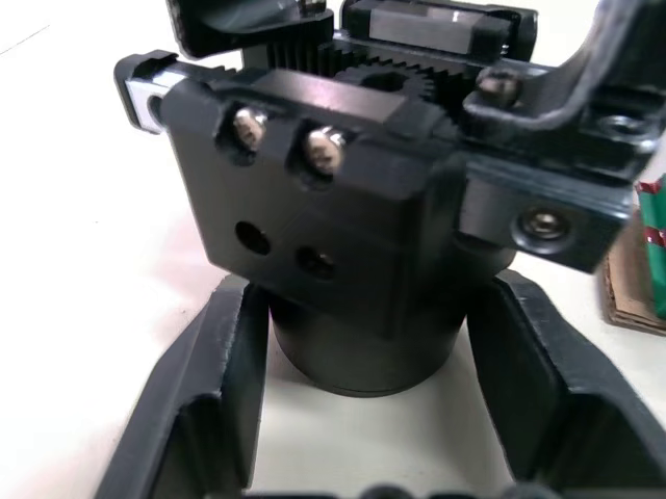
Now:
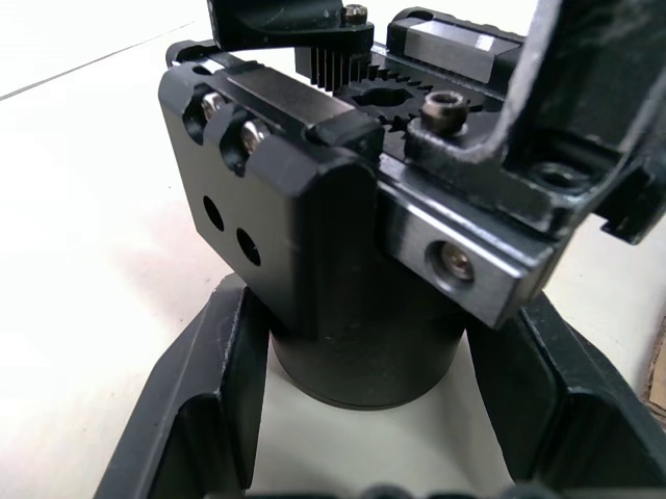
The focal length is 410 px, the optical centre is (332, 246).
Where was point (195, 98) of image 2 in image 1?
[227, 116]
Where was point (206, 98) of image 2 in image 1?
[240, 114]
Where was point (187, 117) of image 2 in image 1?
[220, 139]
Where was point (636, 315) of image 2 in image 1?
hidden
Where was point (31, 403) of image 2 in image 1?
out of view
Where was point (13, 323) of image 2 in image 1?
out of view
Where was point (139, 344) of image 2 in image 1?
hidden
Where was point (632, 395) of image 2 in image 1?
on the gripper
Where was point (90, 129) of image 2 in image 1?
out of view
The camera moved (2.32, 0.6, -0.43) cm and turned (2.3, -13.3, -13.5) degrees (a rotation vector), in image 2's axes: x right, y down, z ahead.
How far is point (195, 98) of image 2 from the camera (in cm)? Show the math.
Same point in image 1: (227, 116)
Lens distortion: small
Without the rotation = (227, 116) rotated by (-2.3, 13.3, 13.5) degrees = (354, 127)
Disparity in x = 354 - 195 = 159 px
Pixels from centre = 354 - 332 = 22 px
Depth = (focal length * move right - pixels from centre * move ahead) / disparity = (410 * 2.32 - 22 * (-0.43)) / 159 = (951.2 - (-9.46)) / 159 = 960.66 / 159 = 6.0 cm
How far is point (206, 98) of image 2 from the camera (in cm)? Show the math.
Same point in image 1: (240, 114)
Lens distortion: small
Without the rotation = (240, 114) rotated by (-2.3, 13.3, 13.5) degrees = (367, 128)
Disparity in x = 367 - 206 = 161 px
Pixels from centre = 367 - 332 = 35 px
Depth = (focal length * move right - pixels from centre * move ahead) / disparity = (410 * 2.32 - 35 * (-0.43)) / 161 = (951.2 - (-15.05)) / 161 = 966.25 / 161 = 6.0 cm
